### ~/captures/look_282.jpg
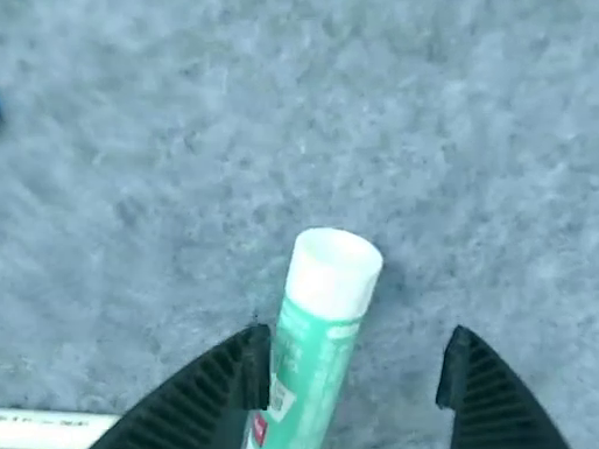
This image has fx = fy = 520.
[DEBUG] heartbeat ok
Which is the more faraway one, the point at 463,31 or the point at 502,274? The point at 502,274.
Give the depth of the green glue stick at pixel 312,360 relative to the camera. Around 11.6cm.
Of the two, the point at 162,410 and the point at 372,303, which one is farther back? The point at 372,303.
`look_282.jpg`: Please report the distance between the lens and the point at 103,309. Around 13.3cm.
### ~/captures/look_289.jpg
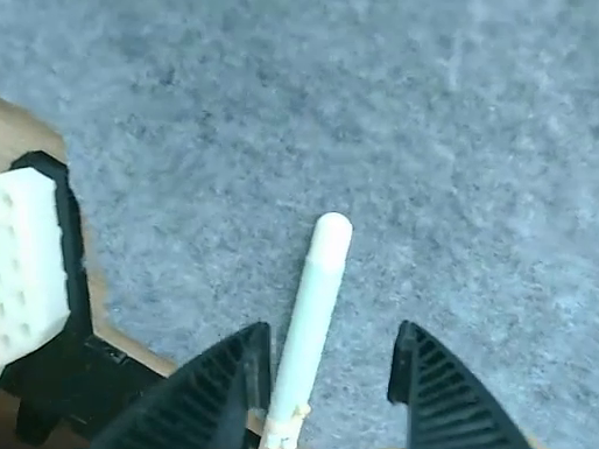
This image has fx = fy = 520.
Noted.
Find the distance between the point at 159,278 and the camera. Around 17.7cm.
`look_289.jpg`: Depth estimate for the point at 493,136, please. Around 15.1cm.
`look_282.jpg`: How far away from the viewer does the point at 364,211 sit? Around 12.2cm.
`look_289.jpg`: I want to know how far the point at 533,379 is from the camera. Around 16.6cm.
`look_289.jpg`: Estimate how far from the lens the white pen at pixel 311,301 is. Around 16.1cm.
